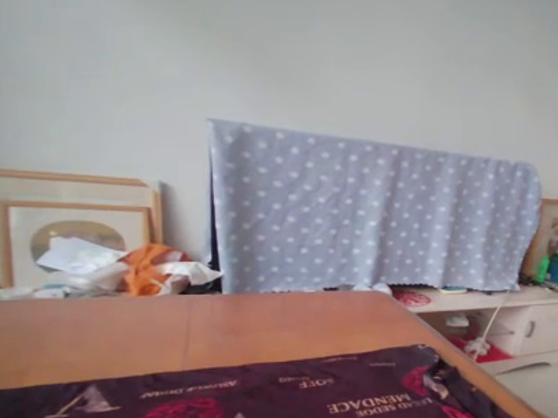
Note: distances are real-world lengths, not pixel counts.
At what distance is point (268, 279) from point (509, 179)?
1.12 m

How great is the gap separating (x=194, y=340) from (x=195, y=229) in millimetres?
1074

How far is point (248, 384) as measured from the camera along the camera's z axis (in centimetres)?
60.3

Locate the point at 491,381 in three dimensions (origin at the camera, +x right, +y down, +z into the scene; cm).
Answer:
(31.2, 34.7, 56.9)

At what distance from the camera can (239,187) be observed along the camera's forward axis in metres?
1.54

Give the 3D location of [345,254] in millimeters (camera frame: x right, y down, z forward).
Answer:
(244, 225, 1672)

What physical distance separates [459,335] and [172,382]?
165.7 centimetres

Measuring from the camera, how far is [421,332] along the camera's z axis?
78.7 centimetres

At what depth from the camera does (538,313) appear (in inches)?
66.59

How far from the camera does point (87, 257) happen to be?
1.70 metres

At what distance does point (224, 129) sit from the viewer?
1504 mm

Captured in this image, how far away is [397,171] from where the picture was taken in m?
1.63

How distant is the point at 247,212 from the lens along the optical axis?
5.146 ft

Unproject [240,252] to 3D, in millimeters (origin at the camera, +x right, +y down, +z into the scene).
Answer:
(-125, 200, 1594)

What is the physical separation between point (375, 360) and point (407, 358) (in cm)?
5.2

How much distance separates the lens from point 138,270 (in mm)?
1587
